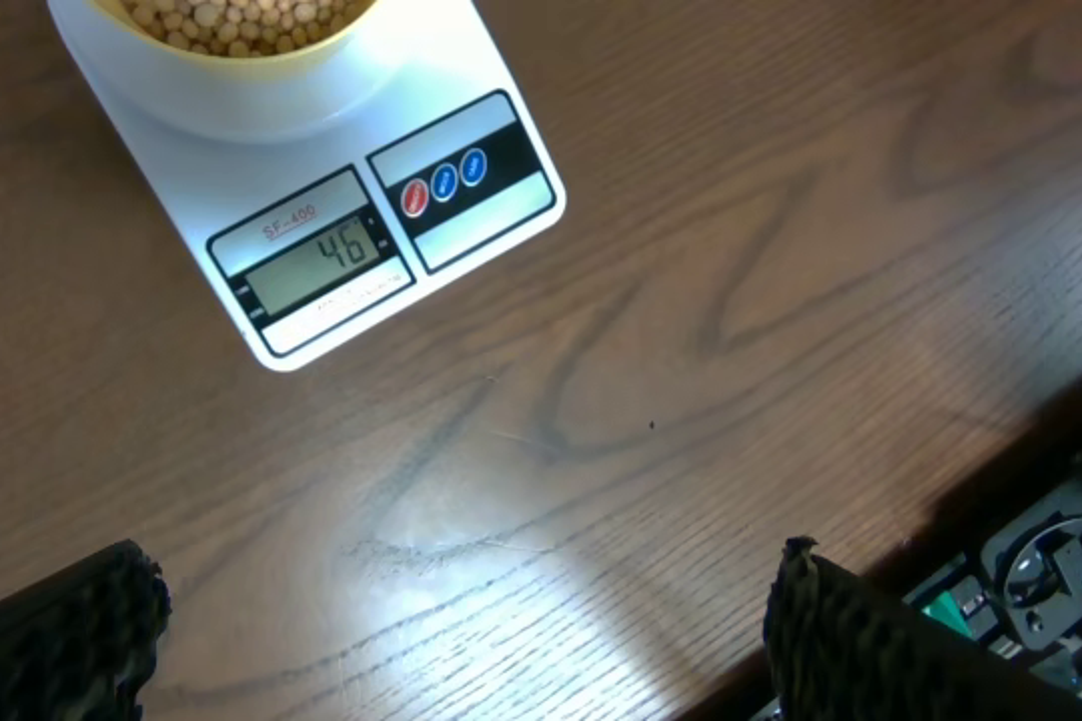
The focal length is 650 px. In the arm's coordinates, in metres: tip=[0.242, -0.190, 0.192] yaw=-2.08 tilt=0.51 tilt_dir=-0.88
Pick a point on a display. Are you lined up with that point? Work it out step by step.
Display: pixel (339, 251)
Spot straight below the gripper: (378, 442)
Gap right in the picture ~ -0.019 m
Gap up in the picture ~ 0.081 m
Picture right, in the arm's axes = (cos(yaw), sin(yaw)) = (cos(-2.08), sin(-2.08)) = (-0.487, -0.873)
Picture up, in the arm's axes = (-sin(yaw), cos(yaw)) = (0.873, -0.487)
Move = gap right * picture right + gap up * picture up = -0.019 * (-0.487, -0.873) + 0.081 * (0.873, -0.487) = (0.080, -0.023) m
Goal = tip + move = (0.242, -0.190) + (0.080, -0.023) = (0.322, -0.213) m
Distance to move = sqrt(0.080**2 + (-0.023)**2) = 0.083 m
Lined up (within 0.02 m)? 0.083 >= 0.02, so no
